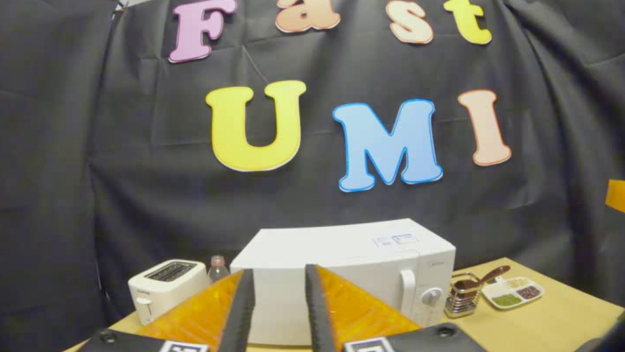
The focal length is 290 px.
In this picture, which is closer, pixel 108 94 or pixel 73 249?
pixel 73 249

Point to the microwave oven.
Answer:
(346, 272)

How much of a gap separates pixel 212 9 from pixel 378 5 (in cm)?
73.5

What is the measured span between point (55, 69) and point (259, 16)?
0.87 metres

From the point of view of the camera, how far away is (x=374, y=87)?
93.5 cm

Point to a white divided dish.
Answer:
(512, 292)

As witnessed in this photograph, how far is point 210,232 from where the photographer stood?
88.0 cm

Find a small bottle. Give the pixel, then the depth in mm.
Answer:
(217, 268), 636 mm

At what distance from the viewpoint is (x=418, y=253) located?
488 mm

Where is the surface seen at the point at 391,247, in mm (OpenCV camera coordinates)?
(162, 166, 536)

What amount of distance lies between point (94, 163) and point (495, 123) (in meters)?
1.56

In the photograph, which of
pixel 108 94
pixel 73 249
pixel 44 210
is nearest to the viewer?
pixel 44 210

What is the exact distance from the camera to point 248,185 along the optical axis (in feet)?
2.96

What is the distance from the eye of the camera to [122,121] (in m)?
0.87

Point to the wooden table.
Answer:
(556, 334)

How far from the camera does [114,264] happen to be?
34.10 inches

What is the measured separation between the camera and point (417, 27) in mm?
952

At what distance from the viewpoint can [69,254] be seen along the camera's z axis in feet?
2.17

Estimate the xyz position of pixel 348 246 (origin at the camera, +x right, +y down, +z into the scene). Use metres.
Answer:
(0.080, 0.172, 0.581)

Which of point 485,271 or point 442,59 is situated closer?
point 485,271

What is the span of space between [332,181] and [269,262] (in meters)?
0.45
